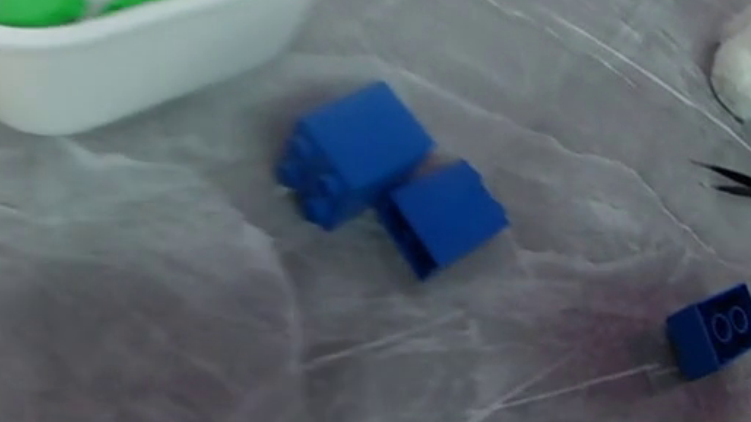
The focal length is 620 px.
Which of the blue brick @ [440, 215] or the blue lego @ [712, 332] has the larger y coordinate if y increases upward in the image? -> The blue brick.
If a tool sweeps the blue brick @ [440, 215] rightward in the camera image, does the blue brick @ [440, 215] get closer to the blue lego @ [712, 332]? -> Yes.
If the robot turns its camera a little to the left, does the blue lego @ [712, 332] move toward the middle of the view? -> No.
